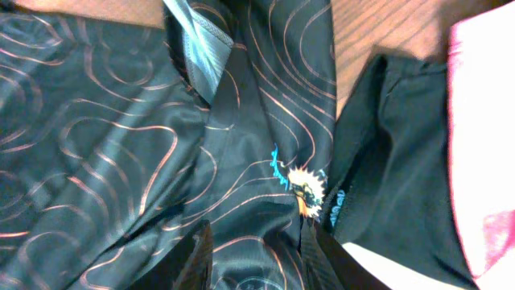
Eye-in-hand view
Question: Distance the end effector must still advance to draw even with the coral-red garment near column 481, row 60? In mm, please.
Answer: 110 millimeters in the pointing direction.

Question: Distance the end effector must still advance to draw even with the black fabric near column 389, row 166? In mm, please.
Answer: 87 millimeters in the pointing direction.

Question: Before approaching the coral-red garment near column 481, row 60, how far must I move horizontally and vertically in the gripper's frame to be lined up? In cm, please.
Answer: Move the gripper 15.1 centimeters right and 5.0 centimeters up.

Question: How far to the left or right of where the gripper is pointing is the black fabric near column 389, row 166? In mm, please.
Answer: 93 millimeters right or so.

